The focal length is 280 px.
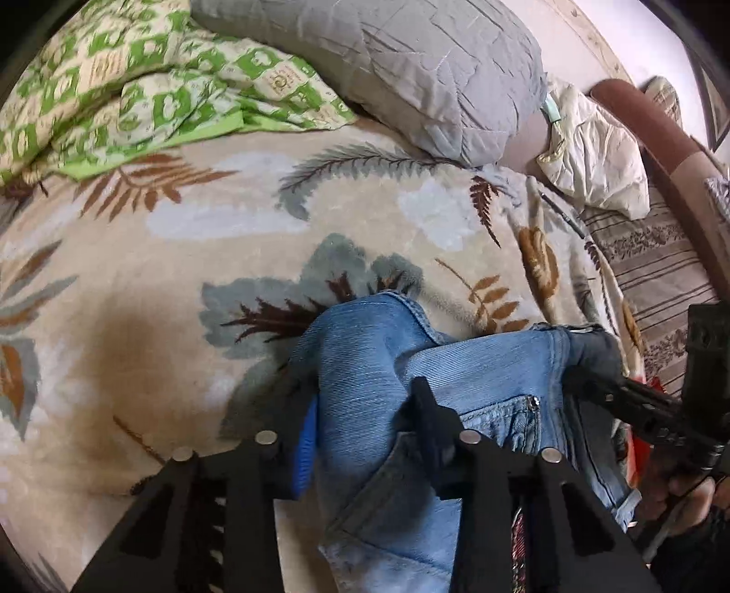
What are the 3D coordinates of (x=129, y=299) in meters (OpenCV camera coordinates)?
(-0.133, -0.008, 0.118)

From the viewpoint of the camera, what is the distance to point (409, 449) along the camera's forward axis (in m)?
0.091

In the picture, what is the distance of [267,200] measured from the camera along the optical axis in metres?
0.188

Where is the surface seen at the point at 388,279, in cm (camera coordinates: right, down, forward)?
(1.7, -2.4, 19.5)

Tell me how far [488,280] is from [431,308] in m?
0.088

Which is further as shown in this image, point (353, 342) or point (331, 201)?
point (331, 201)

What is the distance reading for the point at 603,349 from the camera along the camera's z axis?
0.143 metres

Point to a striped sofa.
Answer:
(662, 265)

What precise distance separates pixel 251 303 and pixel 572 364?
20.6 centimetres

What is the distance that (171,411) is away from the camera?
0.106 m

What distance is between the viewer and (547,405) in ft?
0.453

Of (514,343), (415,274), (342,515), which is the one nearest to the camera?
(342,515)

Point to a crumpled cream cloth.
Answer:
[593,151]

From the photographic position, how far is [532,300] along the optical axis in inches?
10.49

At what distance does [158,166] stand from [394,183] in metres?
0.223

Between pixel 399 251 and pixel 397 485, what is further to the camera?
pixel 399 251

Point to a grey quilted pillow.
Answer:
[411,69]

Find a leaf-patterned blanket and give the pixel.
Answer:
(183, 274)

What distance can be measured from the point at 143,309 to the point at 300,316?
0.308 ft

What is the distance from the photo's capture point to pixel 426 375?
0.389ft

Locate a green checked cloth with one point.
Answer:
(137, 91)

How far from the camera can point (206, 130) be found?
0.631 ft
